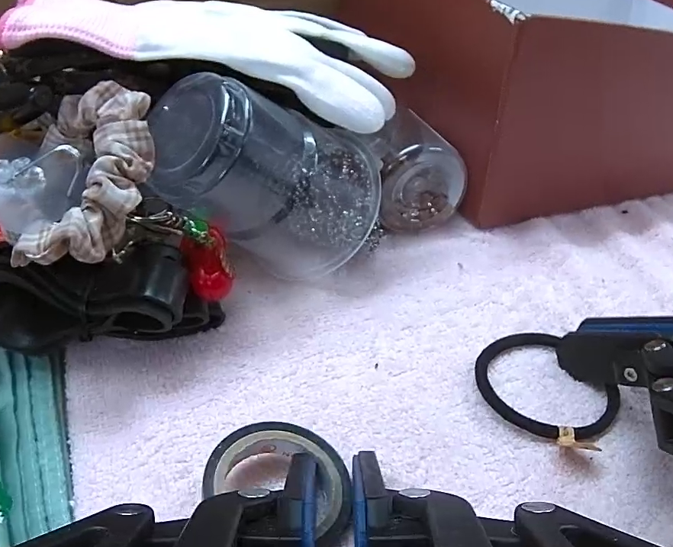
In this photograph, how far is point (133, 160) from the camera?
6.69 inches

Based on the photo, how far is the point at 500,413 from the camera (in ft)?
0.60

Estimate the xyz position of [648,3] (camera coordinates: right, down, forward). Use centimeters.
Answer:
(27.5, -24.8, 41.2)

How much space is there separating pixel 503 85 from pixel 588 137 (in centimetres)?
6.4

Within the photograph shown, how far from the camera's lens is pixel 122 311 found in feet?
0.60

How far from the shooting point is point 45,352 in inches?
7.98

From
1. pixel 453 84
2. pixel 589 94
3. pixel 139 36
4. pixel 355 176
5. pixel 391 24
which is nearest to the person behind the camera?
pixel 139 36

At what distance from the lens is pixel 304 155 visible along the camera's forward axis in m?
0.20

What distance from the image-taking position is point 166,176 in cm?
17.7

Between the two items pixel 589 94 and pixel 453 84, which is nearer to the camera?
pixel 589 94

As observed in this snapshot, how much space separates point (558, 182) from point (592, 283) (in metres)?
0.06

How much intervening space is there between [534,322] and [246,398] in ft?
0.39

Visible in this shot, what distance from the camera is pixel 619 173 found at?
28.6 centimetres

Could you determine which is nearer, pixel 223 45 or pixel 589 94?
pixel 223 45

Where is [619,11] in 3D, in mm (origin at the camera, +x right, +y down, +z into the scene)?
(253, -243, 431)

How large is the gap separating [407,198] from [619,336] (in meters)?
0.12

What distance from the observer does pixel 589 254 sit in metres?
0.26

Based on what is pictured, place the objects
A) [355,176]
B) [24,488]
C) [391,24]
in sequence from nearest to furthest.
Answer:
[24,488]
[355,176]
[391,24]

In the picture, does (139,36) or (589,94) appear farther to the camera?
(589,94)

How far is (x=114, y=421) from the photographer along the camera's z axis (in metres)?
0.19

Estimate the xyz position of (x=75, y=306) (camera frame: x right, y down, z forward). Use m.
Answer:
(-0.094, 0.010, 0.191)

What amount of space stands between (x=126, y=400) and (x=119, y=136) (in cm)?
9.3
